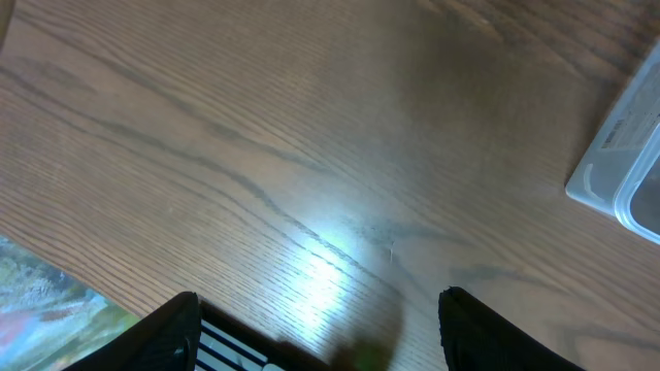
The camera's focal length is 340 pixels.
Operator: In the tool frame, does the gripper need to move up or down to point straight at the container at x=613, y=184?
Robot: Down.
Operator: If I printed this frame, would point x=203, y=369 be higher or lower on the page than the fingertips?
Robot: Lower.
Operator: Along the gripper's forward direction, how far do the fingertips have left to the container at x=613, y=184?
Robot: 5.4in.
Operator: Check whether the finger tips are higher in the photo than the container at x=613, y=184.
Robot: No.
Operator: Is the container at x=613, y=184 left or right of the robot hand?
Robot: Right.
